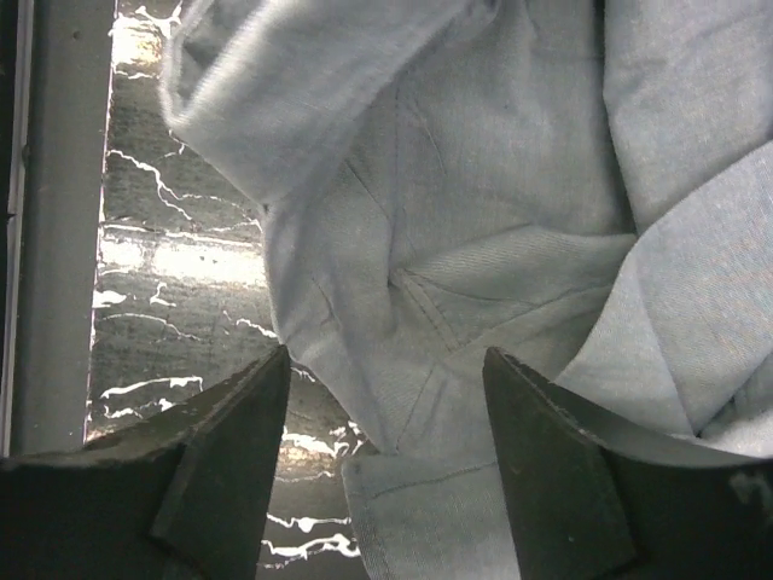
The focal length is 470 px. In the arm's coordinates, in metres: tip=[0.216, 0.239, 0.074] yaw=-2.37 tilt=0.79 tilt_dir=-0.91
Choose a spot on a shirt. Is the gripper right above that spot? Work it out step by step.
Shirt: at (483, 181)
Going straight down, the gripper lands at: (373, 329)
Gap right in the image ≈ 0.049 m
Gap up in the image ≈ 0.064 m
Image right, in the arm's axes = (cos(yaw), sin(yaw)) = (cos(-2.37), sin(-2.37)) = (-0.717, -0.697)
Image up, in the arm's axes = (-sin(yaw), cos(yaw)) = (0.697, -0.717)
Move = gap right × image right + gap up × image up = 0.049 × (-0.717, -0.697) + 0.064 × (0.697, -0.717) = (0.009, -0.080) m
New position = tip + move = (0.216, 0.239) + (0.009, -0.080) = (0.225, 0.159) m
Distance to move = √(0.009² + (-0.080)²) = 0.081 m
Lined up (within 0.02 m)? 0.081 ≥ 0.02, so no
